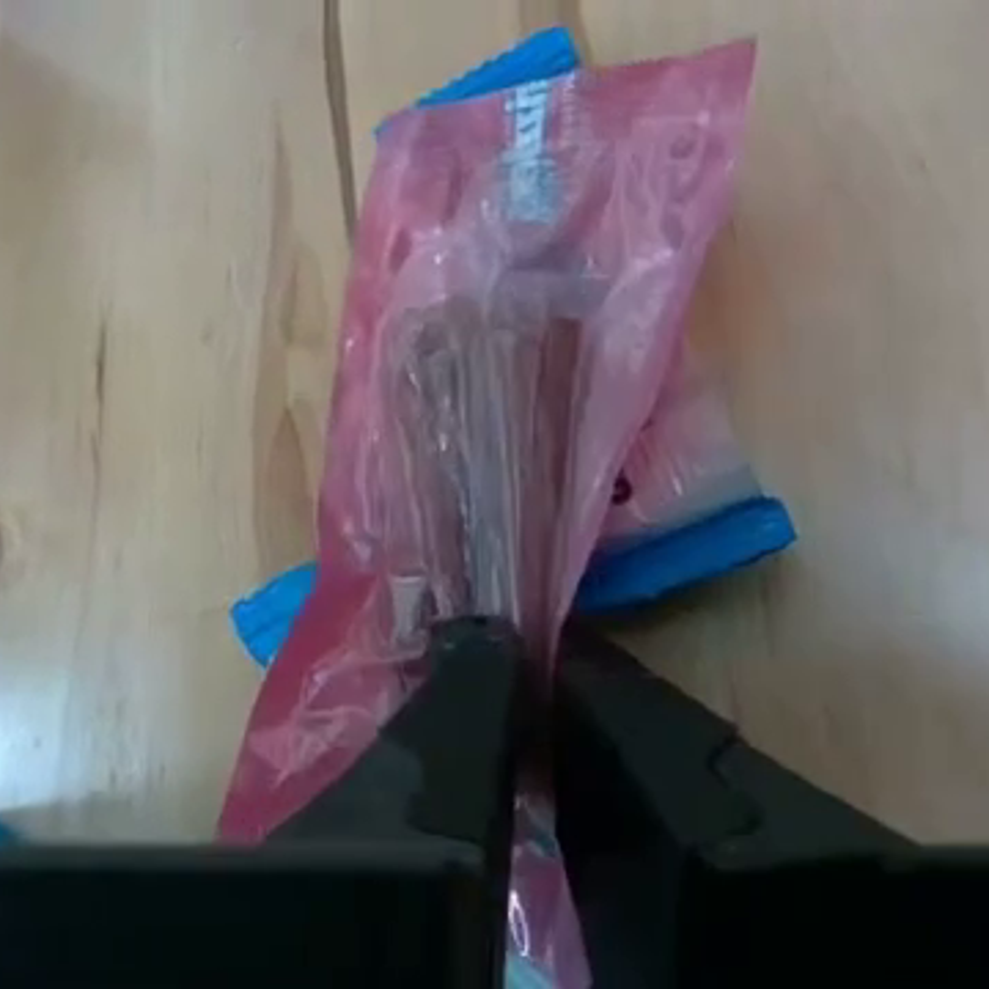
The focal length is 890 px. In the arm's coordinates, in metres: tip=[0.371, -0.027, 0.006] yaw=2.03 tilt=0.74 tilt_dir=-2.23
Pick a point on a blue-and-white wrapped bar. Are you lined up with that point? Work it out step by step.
Blue-and-white wrapped bar: pixel (666, 559)
Going straight down, the gripper lands at: (562, 670)
Error right in the image ≈ 0.017 m
Error up in the image ≈ 0.012 m
Image right, in the arm's axes = (cos(yaw), sin(yaw)) = (cos(2.03), sin(2.03)) = (-0.443, 0.896)
Image up, in the arm's axes = (-sin(yaw), cos(yaw)) = (-0.896, -0.443)
Move = error right * image right + error up * image up = 0.017 * (-0.443, 0.896) + 0.012 * (-0.896, -0.443) = (-0.018, 0.010) m
Target = tip + move = (0.371, -0.027) + (-0.018, 0.010) = (0.353, -0.017) m
Distance to move = sqrt((-0.018)^2 + 0.010^2) = 0.021 m
Lined up (within 0.02 m)? 0.021 >= 0.02, so no
